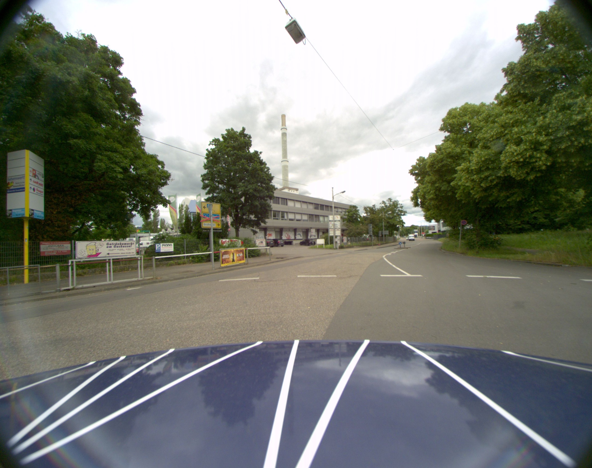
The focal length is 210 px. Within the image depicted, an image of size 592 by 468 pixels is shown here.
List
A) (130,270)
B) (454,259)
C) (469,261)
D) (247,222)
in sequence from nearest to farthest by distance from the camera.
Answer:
(130,270)
(469,261)
(454,259)
(247,222)

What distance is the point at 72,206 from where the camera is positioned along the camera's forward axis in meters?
10.9

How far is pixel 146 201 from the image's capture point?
11237 mm

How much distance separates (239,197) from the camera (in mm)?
17477

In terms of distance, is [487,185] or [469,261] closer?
[487,185]

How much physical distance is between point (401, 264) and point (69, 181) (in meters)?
19.4

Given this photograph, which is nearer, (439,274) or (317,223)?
(439,274)

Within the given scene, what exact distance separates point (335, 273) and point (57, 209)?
14148 mm

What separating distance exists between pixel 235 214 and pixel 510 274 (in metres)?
16.9

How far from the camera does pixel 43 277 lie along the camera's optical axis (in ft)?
28.3

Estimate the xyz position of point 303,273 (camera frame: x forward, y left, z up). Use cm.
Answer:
(968, -28, -172)

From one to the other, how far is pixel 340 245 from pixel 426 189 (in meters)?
15.5

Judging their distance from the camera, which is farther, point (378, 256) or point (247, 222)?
point (247, 222)

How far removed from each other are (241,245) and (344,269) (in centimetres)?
945

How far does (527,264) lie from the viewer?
38.1 ft

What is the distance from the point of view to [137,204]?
13611 millimetres

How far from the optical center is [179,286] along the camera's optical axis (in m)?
7.91

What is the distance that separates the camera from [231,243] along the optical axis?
15.7 metres

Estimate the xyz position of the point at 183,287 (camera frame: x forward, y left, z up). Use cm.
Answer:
(779, 428, -190)

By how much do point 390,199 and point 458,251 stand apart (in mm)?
58093

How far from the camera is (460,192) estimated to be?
660 inches

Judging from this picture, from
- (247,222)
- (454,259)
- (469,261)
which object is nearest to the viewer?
(469,261)

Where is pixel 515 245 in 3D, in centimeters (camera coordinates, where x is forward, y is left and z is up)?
(2480, -2608, -103)
